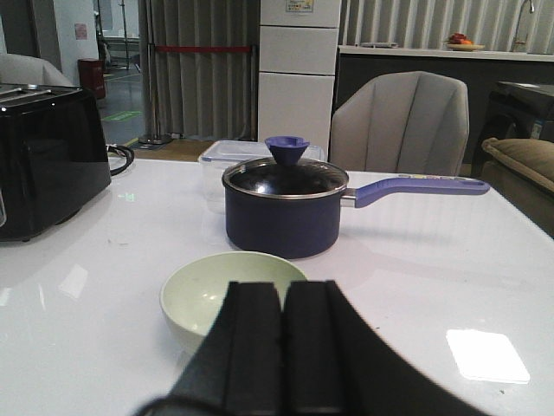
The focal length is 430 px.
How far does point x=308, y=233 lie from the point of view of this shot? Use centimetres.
54.1

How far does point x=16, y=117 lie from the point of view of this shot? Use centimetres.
52.0

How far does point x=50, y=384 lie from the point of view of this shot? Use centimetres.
34.8

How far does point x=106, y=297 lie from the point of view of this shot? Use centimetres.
46.3

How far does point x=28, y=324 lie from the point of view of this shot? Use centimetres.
41.6

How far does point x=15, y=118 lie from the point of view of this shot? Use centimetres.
51.8

